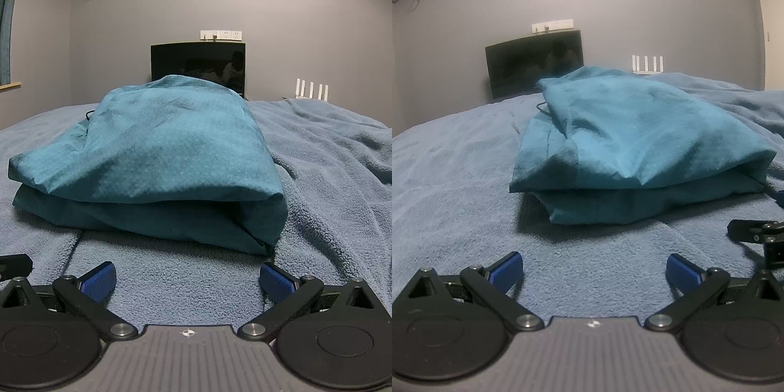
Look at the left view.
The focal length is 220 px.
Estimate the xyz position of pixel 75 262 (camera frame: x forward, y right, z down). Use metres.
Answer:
(0.170, -0.106, 0.057)

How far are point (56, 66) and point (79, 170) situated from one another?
8.128 ft

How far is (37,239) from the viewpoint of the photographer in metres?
0.182

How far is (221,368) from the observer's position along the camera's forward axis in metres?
0.040

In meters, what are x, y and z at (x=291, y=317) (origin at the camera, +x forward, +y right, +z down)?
(0.060, 0.031, 0.039)

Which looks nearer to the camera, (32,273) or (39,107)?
(32,273)

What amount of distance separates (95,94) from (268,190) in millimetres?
2479

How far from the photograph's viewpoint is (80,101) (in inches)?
83.76

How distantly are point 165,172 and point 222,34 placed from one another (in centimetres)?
203.1

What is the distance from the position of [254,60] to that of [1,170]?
76.99 inches

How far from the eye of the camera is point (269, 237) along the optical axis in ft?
0.567

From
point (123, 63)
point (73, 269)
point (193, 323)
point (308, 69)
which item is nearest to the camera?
point (193, 323)

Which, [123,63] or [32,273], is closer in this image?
[32,273]

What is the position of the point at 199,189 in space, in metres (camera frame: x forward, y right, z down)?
(0.156, 0.002, -0.005)

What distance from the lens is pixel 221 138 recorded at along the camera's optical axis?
0.180 metres

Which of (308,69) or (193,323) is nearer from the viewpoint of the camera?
(193,323)

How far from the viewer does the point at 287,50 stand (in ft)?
4.985

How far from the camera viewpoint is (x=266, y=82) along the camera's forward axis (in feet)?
5.571

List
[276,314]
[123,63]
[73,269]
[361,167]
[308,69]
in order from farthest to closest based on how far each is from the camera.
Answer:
[123,63] > [308,69] > [361,167] > [73,269] > [276,314]

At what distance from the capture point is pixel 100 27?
1.711 metres

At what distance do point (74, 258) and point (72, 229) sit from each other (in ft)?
0.119

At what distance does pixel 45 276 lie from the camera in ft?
0.478

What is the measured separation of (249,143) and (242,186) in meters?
0.058
